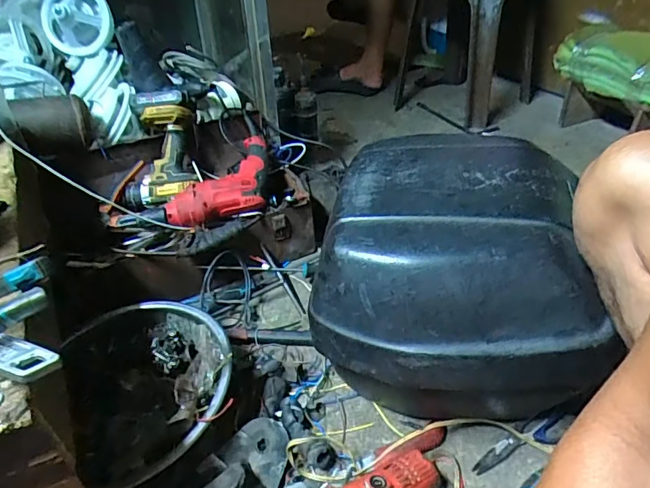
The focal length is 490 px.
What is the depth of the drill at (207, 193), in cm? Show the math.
Edges: (153, 220), (265, 141)
Real span ≈ 25.7 cm
Span in the image = √((265 − 153)² + (220 − 141)²) = 137 px
Depth = focal length × real span ÷ span in the image = 490 × 25.7 ÷ 137 = 91.9 cm
